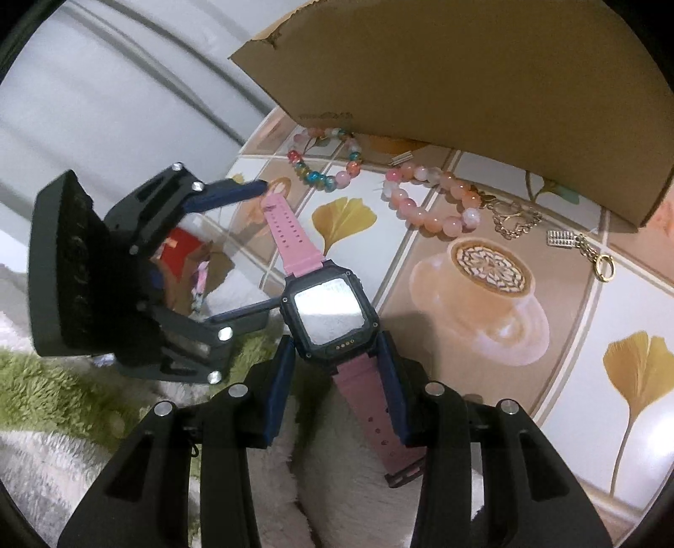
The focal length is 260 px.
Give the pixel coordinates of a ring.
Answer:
(597, 269)

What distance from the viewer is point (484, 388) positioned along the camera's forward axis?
77 millimetres

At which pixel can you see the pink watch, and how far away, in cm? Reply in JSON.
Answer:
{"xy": [327, 312], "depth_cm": 11.3}

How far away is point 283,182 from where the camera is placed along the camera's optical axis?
0.195m

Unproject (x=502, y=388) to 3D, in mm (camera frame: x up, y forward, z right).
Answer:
(-39, 73, 60)

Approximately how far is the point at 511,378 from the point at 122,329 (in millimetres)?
176

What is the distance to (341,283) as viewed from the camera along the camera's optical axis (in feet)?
0.385

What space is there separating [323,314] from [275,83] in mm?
191

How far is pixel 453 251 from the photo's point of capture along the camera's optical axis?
0.336 ft

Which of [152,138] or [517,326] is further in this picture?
[152,138]

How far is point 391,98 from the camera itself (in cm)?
12.3

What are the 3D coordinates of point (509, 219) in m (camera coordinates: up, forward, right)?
(0.026, 0.092, 0.076)

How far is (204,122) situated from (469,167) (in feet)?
4.560

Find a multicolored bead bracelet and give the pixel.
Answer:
(327, 169)

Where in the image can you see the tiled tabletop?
(568, 380)

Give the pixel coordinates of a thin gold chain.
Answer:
(516,219)

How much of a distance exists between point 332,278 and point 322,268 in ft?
0.034

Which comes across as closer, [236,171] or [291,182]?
[291,182]

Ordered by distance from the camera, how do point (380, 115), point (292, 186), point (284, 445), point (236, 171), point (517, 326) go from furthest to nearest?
point (236, 171), point (292, 186), point (380, 115), point (284, 445), point (517, 326)

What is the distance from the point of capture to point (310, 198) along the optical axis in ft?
0.549

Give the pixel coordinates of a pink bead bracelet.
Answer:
(430,202)

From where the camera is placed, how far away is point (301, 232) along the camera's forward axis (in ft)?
0.478

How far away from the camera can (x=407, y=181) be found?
129 millimetres
